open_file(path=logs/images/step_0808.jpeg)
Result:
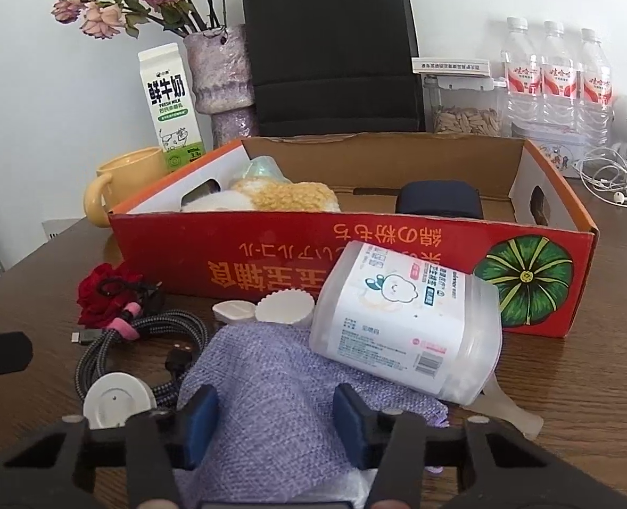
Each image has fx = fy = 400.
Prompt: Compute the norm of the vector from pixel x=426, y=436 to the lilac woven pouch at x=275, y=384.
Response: 5.8 cm

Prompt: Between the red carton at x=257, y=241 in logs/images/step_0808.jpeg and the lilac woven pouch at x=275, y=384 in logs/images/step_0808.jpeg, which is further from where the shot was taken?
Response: the red carton

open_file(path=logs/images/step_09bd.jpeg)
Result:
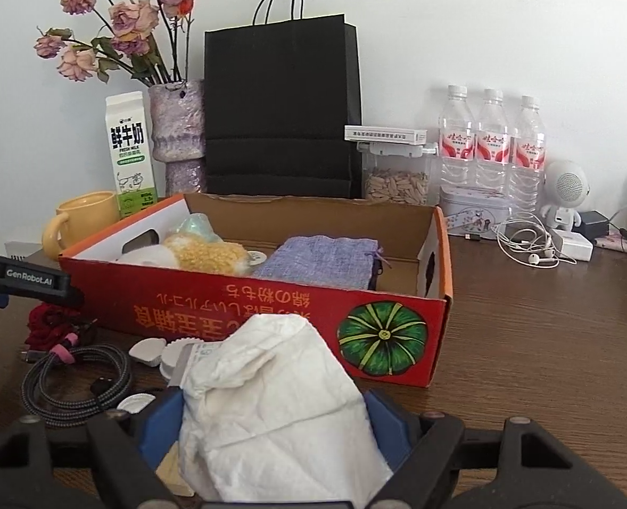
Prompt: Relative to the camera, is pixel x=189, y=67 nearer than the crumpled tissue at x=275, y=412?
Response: nope

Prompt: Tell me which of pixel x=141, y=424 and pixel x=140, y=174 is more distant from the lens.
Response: pixel x=140, y=174

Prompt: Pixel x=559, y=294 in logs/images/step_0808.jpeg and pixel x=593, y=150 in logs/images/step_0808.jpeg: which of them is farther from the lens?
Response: pixel x=593, y=150 in logs/images/step_0808.jpeg

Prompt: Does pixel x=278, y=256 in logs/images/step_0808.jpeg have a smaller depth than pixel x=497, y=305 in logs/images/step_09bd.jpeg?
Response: yep

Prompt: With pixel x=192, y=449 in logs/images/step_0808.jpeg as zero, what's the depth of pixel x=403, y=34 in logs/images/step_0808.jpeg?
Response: 38.6 cm

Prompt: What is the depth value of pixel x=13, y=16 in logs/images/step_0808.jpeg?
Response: 76.7 cm

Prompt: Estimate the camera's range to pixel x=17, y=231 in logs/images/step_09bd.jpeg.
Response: 106.0 cm

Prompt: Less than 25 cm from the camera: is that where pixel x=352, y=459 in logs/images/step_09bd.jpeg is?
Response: yep

